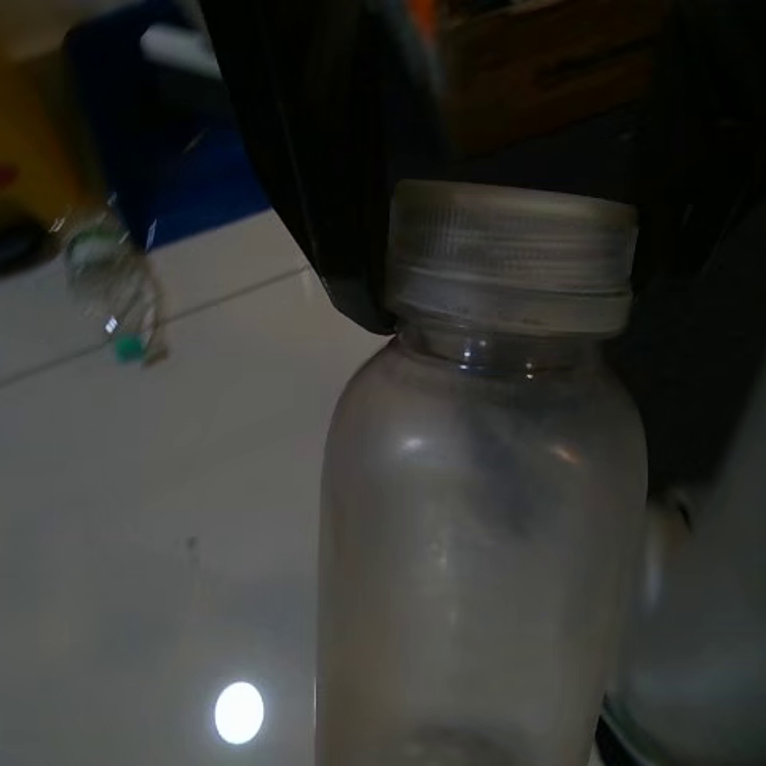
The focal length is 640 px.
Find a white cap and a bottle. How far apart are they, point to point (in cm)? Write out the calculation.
White cap: pixel (522, 262), depth ≈ 7.9 cm
Bottle: pixel (516, 318), depth ≈ 8.2 cm
Offset across the image ≈ 0.7 cm
Depth offset = 8.2 - 7.9 = 0.3 cm
Straight-line distance = √(offset across the image² + depth offset²) = √(0.7² + 0.3²) = 0.8 cm
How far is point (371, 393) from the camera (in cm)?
9.7
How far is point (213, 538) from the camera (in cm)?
53.0
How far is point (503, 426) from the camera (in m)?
0.089
